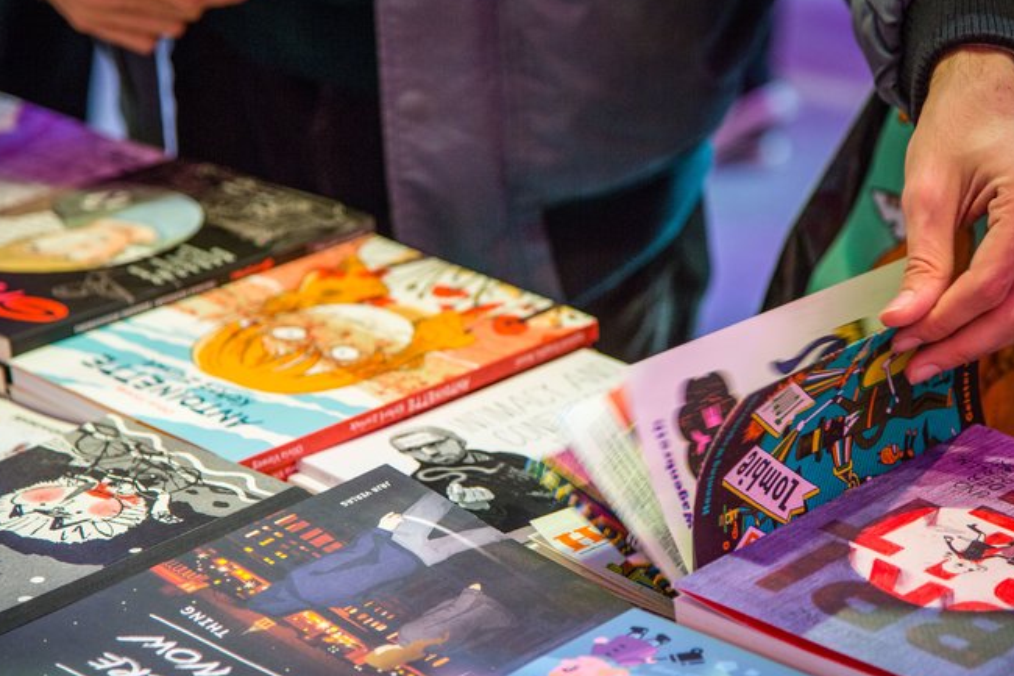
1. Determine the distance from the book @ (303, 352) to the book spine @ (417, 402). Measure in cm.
6.7 cm
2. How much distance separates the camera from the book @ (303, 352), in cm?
99.9 cm
